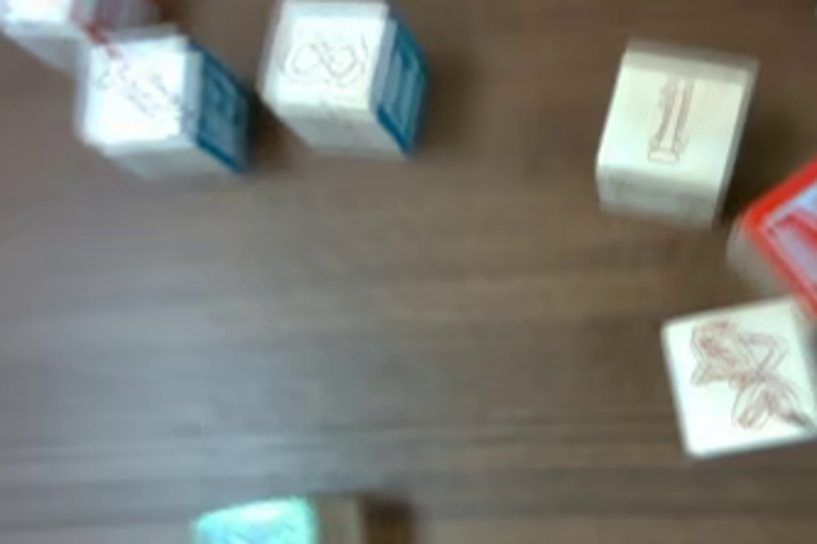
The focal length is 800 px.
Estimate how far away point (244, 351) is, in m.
0.232
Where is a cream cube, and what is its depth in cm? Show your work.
Pixel: (680, 91)
Opposite edges: (606, 117), (737, 148)
Size in the image = √((737 − 606)² + (148 − 117)²) = 135 px
Actual size ≈ 3.2 cm
Distance from the camera = focal length × actual size / size in the image = 800 × 3.2 / 135 = 19.0 cm
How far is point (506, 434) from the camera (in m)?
0.213
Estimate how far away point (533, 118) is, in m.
0.228
